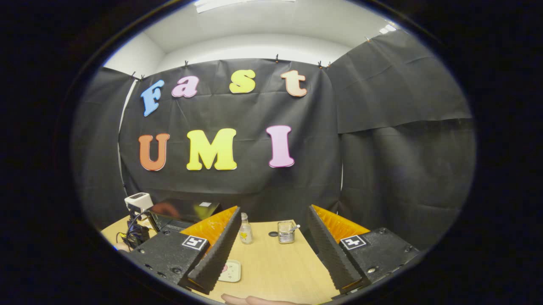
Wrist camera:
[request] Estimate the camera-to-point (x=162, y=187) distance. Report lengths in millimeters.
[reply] 710 millimeters
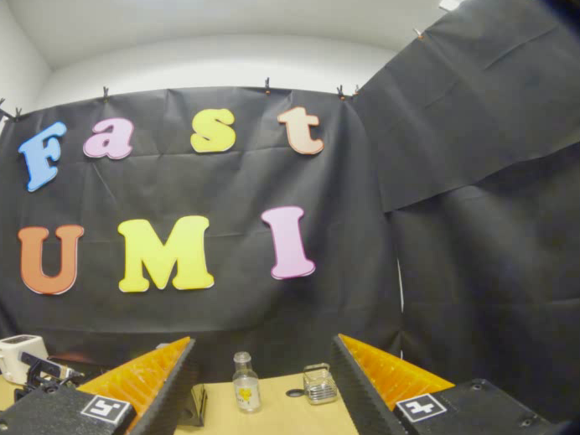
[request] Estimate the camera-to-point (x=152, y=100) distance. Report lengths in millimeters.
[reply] 1038 millimeters
